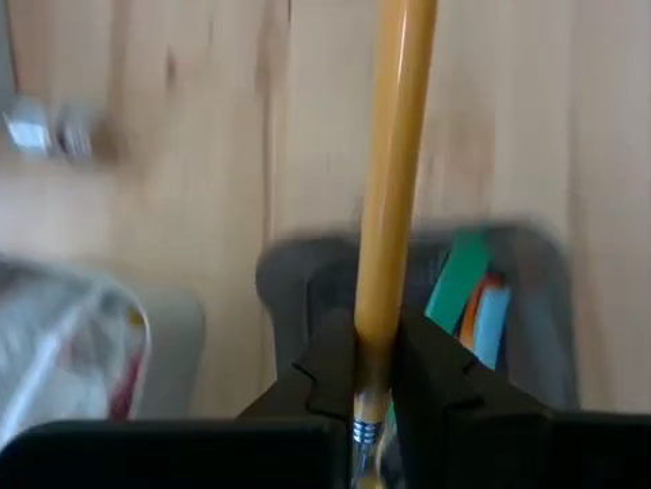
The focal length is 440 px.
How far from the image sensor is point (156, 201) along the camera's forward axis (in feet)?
0.985

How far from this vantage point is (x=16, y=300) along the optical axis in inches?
9.45

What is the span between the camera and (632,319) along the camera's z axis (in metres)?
0.253

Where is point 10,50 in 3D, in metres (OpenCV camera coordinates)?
(-0.227, -0.139, 0.314)

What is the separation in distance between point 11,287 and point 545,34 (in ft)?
1.146

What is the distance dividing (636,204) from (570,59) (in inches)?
3.79

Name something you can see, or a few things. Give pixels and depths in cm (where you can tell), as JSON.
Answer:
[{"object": "wooden handle", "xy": [389, 178], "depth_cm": 7.6}, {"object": "metal ferrule", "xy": [361, 433]}]

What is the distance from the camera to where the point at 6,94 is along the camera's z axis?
0.307 metres

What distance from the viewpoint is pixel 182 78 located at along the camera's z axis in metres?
0.303

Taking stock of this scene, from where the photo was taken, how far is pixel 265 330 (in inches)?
11.20

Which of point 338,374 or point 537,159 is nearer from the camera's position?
point 338,374

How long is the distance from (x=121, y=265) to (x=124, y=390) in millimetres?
104

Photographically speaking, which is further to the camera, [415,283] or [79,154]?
[79,154]

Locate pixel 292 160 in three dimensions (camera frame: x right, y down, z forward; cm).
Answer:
(-2.2, -5.4, 28.8)

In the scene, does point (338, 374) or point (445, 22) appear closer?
point (338, 374)

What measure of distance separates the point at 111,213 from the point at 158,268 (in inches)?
2.04

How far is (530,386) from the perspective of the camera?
254mm

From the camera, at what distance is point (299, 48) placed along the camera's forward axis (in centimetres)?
29.2
